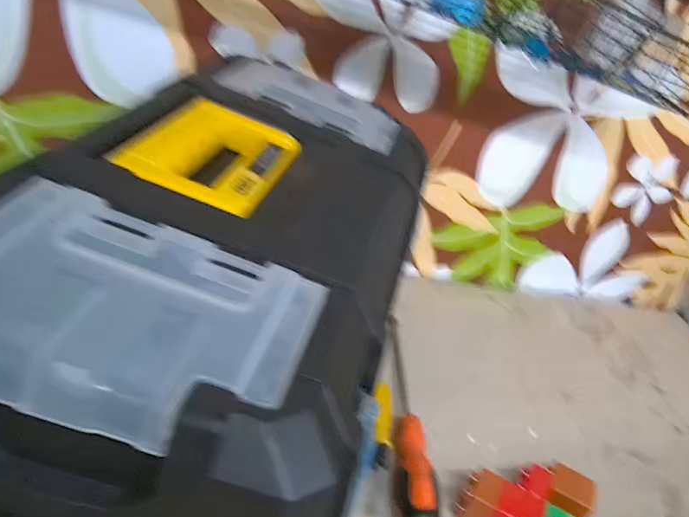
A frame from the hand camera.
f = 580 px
How far back from the lens is the spot at (388,131)? In centimetres, please. Round it. Digits only. Answer: 48
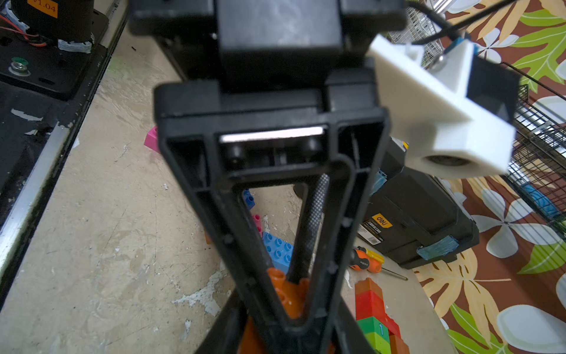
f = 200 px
How far back from the lens is the spot at (460,87)? In centimetres, please. Round it. Digits only. Answer: 8
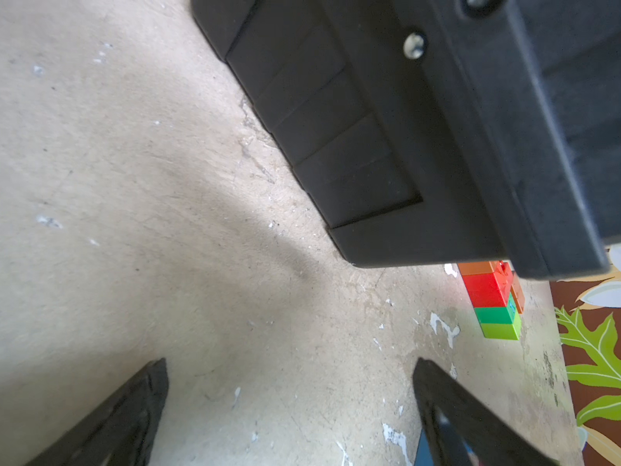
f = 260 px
How far back from the lens is the spot at (116,156)? In centimetres, please. Round it. Digits only. Answer: 10
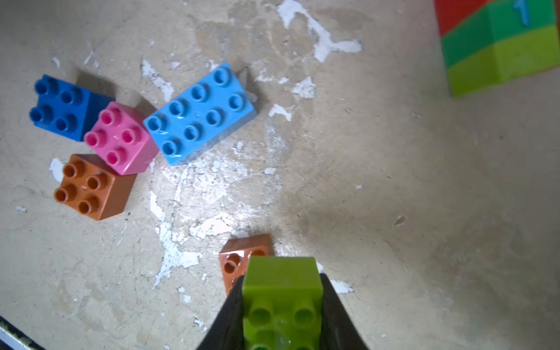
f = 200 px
How far back from the lens is the spot at (396,67)? In centimetres, please. Round it. Digits only. Answer: 13
